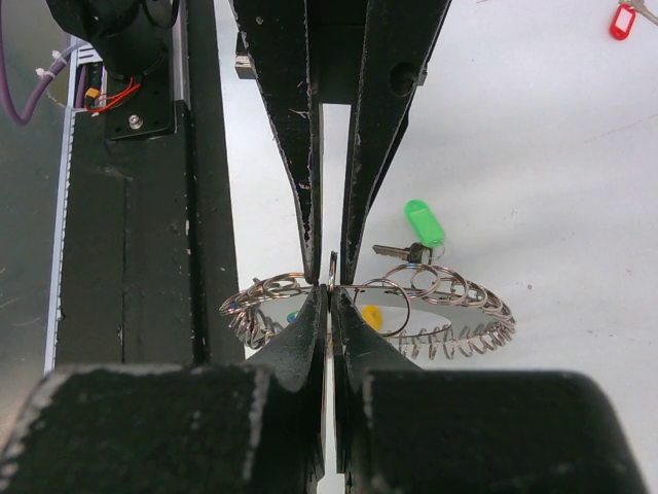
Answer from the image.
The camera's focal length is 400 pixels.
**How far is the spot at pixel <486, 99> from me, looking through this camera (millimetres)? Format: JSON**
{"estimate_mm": 407}

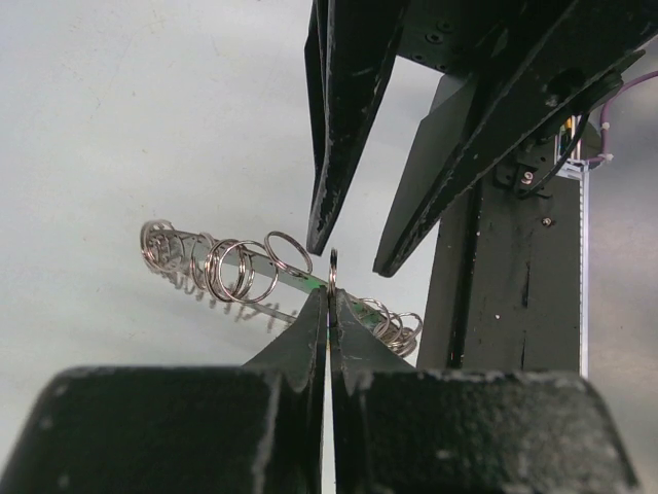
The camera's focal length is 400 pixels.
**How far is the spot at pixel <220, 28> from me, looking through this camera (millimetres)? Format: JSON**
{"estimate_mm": 494}

